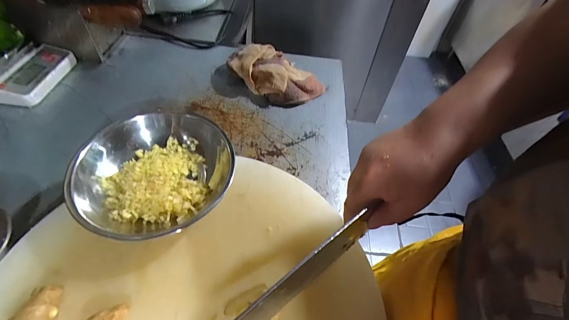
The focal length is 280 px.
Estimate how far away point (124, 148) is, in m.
0.336
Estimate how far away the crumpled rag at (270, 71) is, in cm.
59.6
